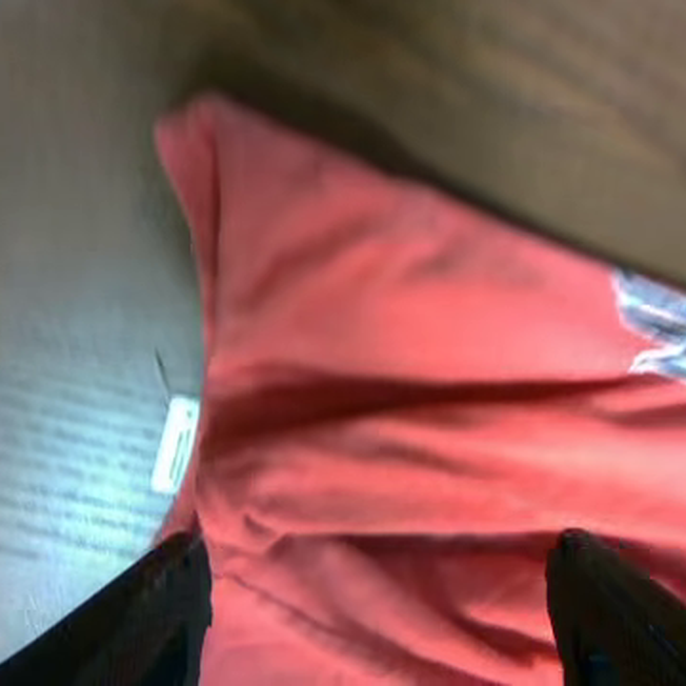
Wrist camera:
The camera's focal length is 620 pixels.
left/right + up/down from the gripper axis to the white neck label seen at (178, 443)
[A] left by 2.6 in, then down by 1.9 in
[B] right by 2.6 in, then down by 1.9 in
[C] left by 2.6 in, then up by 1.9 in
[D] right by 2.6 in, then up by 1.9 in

[A]

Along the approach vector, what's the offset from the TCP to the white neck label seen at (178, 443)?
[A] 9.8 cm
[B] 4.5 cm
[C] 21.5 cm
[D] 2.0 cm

[A]

